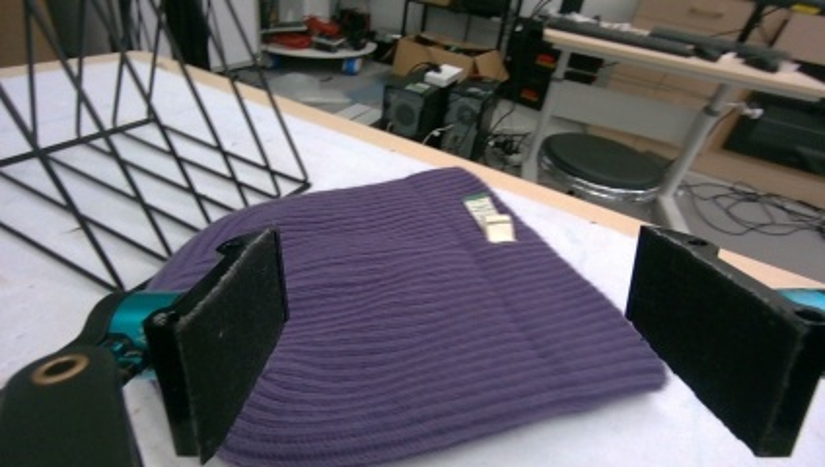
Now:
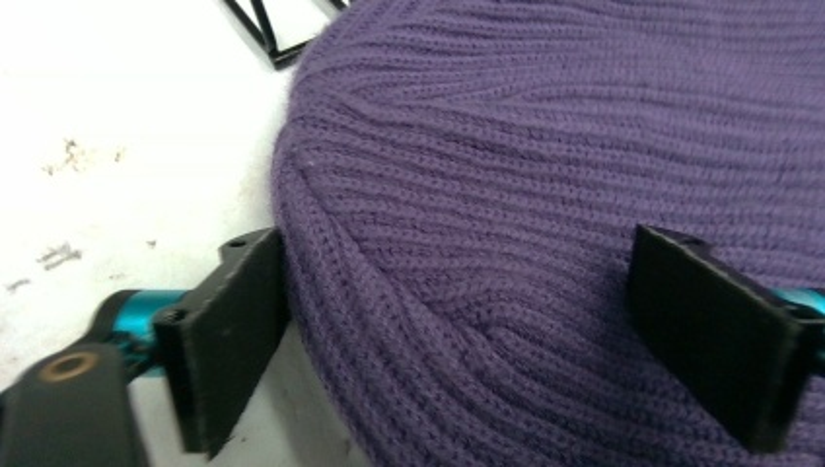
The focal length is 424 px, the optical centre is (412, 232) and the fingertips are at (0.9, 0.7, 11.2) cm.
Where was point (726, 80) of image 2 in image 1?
[366, 246]
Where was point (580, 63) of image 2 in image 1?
[297, 256]
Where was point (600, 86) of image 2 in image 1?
[306, 264]
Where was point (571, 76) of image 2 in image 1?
[293, 263]
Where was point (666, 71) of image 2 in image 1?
[338, 249]
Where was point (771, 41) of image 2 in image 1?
[388, 223]
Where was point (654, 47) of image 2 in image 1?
[333, 240]
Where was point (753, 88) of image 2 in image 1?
[380, 244]
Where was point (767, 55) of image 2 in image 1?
[387, 230]
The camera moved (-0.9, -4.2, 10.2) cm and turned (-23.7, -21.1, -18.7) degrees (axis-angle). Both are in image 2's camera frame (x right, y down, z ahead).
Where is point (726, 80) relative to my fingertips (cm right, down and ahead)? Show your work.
Match in image 1: (366, 246)
Lens distortion: small
Without the rotation = (366, 246) rotated by (23.7, 21.1, 18.7) degrees = (556, 71)
Parallax in x = 556 - 726 = -170 px
Pixels from centre = 556 - 412 = 144 px
Depth = (focal length · move right - pixels from centre · move ahead) / parallax = (424 · (-0.9) - 144 · 10.2) / (-170) = (-381.6 - 1468.8) / (-170) = -1850.4 / (-170) = 10.9 cm
Right of the camera ≈ 8.2 cm
Down from the camera ≈ -4.0 cm
From the fingertips = (right, down, depth) - fingertips = (8.2, -4.0, 10.9) - (0.9, 0.7, 11.2) = (7.3, -4.7, -0.3) cm
Between the fingers? no
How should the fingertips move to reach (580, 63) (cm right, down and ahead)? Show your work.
Match in image 1: (297, 256)
Lens distortion: small
Without the rotation = (297, 256) rotated by (23.7, 21.1, 18.7) degrees = (481, 62)
Parallax in x = 481 - 580 = -99 px
Pixels from centre = 481 - 412 = 69 px
Depth = (focal length · move right - pixels from centre · move ahead) / parallax = (424 · (-0.9) - 69 · 10.2) / (-99) = (-381.6 - 703.8) / (-99) = -1085.4 / (-99) = 11.0 cm
Right of the camera = (x - centre x) · depth / focal length = (580 - 412) · 11.0 / 424 = 4.4 cm
Down from the camera = (y - centre y) · depth / focal length = (63 - 232) · 11.0 / 424 = -4.4 cm
From the fingertips = (right, down, depth) - fingertips = (4.4, -4.4, 11.0) - (0.9, 0.7, 11.2) = (3.5, -5.1, -0.2) cm
Between the fingers? no
